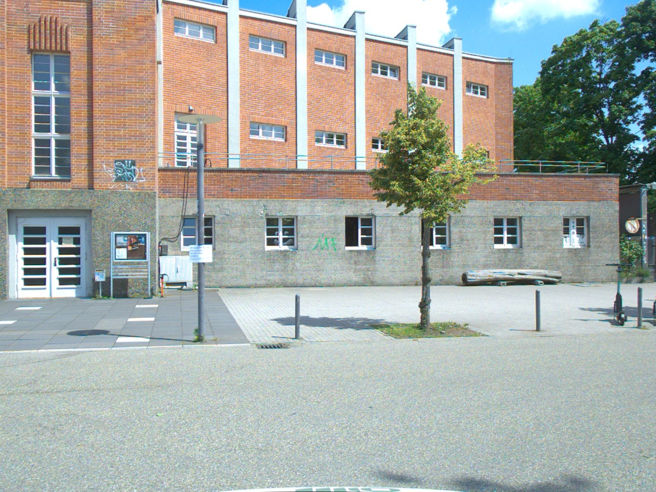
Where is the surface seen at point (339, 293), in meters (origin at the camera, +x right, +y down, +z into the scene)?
(0.35, 1.44, 20.97)

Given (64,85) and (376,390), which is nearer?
(376,390)

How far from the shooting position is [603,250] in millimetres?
26694

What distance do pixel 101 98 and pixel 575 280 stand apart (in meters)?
18.7

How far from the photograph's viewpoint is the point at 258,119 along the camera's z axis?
26526 millimetres

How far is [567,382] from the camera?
7.79 m

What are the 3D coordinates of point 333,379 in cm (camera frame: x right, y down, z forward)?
(7, 157, 817)

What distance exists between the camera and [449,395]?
7241 mm

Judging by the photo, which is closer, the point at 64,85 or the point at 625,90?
the point at 64,85

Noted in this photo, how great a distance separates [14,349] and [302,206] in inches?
555

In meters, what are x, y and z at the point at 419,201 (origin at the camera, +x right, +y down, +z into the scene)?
(1.84, -0.86, 13.35)

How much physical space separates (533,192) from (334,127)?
879 centimetres

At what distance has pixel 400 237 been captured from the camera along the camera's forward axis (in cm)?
2476

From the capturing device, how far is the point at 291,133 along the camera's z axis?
27555mm

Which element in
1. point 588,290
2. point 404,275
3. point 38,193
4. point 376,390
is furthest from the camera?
point 404,275

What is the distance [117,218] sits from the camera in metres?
19.7

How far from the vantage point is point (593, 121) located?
144 feet

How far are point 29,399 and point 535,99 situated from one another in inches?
1818

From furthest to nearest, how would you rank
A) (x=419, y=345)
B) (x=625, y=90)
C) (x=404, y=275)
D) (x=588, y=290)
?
(x=625, y=90)
(x=404, y=275)
(x=588, y=290)
(x=419, y=345)

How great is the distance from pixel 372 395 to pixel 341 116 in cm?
2321

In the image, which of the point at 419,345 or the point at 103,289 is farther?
the point at 103,289

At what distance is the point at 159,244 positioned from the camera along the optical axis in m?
20.4

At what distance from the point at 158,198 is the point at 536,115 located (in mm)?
32009
